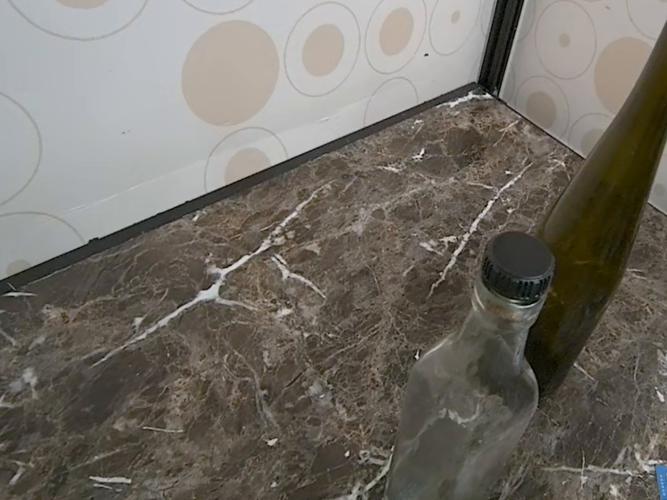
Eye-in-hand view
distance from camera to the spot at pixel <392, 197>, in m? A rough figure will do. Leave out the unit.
0.63
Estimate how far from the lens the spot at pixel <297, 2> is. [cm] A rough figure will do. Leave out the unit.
59
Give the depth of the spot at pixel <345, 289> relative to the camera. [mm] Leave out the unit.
538
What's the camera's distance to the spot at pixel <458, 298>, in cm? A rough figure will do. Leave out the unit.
53
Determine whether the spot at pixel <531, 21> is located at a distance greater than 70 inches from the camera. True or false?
false
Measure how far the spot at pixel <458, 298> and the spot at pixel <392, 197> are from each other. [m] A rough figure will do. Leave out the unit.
0.15
